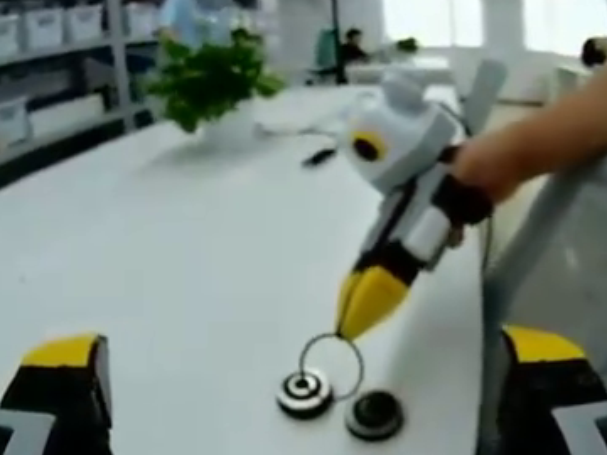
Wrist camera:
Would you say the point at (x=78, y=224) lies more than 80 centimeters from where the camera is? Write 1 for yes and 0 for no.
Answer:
0
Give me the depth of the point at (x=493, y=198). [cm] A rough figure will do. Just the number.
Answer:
27
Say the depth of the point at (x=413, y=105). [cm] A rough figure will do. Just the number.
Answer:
24
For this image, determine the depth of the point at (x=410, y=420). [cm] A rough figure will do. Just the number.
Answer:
24
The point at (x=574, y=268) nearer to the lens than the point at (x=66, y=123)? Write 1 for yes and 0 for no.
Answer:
1
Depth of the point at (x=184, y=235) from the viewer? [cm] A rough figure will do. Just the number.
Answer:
53
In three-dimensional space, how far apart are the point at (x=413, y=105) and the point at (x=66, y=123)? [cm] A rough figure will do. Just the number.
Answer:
259
